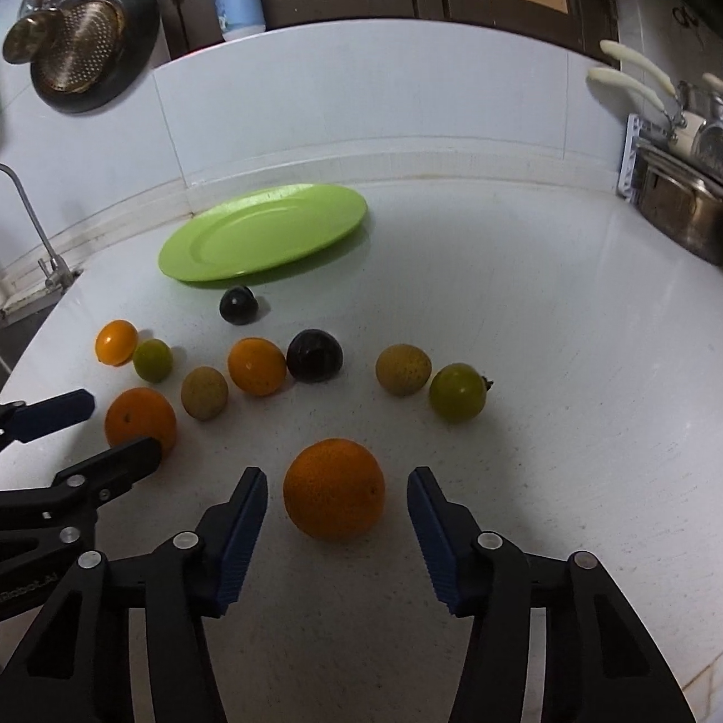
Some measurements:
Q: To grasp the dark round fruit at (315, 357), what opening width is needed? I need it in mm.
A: I'd estimate 30 mm.
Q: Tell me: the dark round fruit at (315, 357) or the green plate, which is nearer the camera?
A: The dark round fruit is closest.
